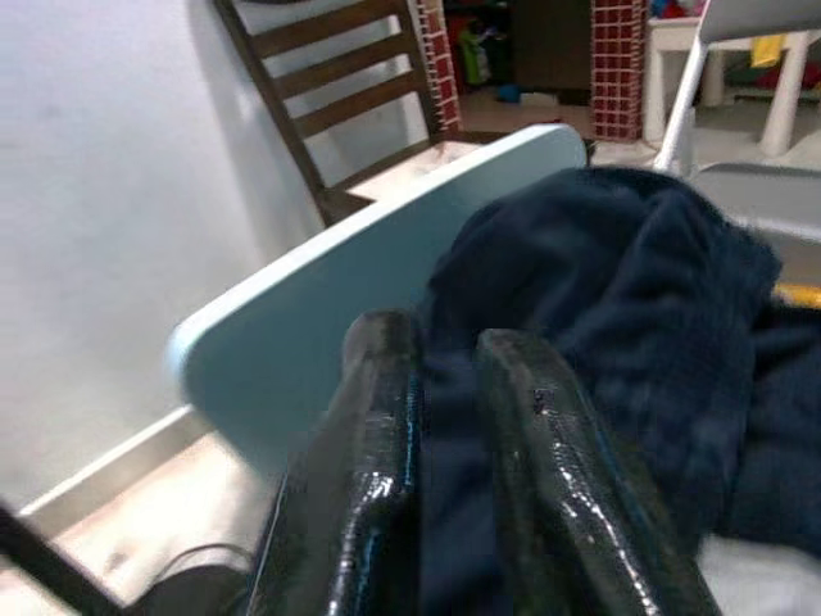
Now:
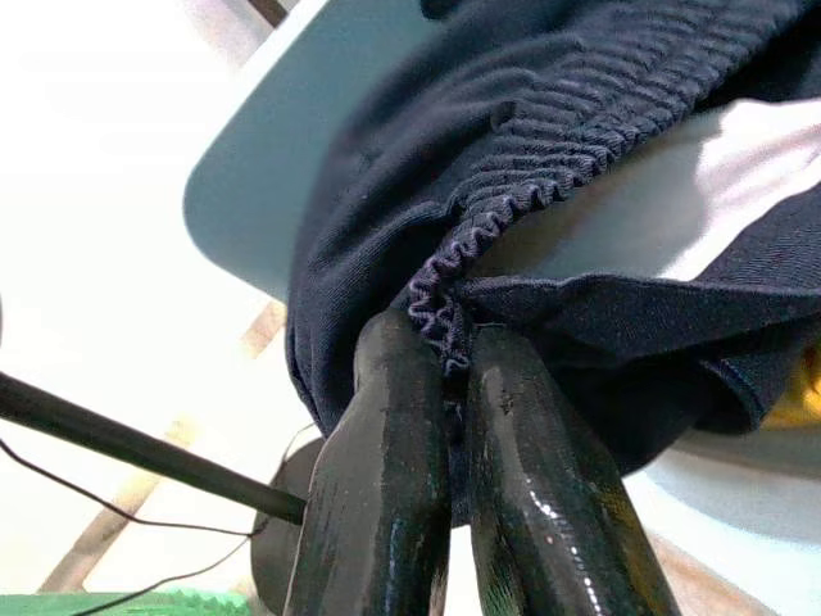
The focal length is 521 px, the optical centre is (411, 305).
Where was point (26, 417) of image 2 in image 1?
out of view
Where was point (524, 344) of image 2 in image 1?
on the gripper
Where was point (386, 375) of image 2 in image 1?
on the gripper
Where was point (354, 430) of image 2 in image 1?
on the gripper
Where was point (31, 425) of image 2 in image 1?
out of view
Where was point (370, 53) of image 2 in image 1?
[389, 277]
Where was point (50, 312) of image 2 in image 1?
out of view
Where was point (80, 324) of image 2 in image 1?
out of view
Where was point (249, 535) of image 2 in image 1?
out of view
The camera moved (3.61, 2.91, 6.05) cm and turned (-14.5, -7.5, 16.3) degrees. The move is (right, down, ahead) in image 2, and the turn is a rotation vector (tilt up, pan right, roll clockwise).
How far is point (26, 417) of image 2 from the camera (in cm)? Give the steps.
Match in image 1: out of view, so can't triangulate
Estimated depth ≈ 50.2 cm
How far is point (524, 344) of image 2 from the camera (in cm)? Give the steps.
Match in image 1: it moves with the camera, so can't triangulate
Estimated depth ≈ 8.1 cm
